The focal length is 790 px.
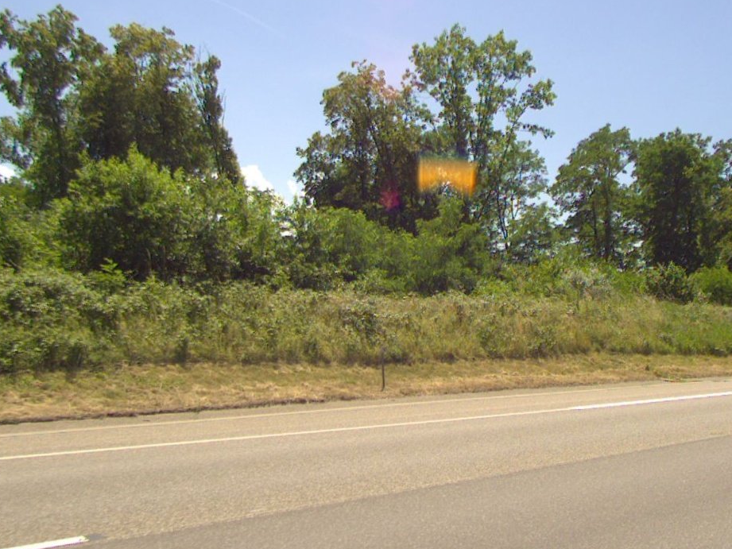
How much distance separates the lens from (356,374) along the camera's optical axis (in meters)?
18.6

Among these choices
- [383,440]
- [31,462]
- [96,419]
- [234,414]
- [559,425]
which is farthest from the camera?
[234,414]

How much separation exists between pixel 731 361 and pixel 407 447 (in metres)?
23.1

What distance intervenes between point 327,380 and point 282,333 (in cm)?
191

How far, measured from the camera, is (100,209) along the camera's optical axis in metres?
20.0

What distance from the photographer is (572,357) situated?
24.3 meters

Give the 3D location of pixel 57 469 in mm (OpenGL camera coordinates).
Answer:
(-3321, -2025, -8461)

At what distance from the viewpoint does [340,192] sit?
48128 mm

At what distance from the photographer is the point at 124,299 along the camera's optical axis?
57.7 ft

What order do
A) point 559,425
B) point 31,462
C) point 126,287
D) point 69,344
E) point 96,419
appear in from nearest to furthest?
point 31,462 < point 559,425 < point 96,419 < point 69,344 < point 126,287

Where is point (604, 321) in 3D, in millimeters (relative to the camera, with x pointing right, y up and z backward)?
(8292, -1575, -27189)

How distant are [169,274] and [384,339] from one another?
588 centimetres

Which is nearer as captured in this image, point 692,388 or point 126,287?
point 126,287

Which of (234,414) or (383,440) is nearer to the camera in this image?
(383,440)

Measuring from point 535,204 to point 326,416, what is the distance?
62972mm

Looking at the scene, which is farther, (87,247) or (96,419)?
(87,247)

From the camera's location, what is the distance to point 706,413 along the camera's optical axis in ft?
45.5

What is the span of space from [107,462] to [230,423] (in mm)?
3768

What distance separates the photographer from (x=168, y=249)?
2183cm

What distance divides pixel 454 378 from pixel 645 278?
30.1m

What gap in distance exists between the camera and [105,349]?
52.2 ft

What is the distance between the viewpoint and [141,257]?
20.0m

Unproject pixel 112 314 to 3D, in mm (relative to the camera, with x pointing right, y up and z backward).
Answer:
(-5350, -821, -16782)
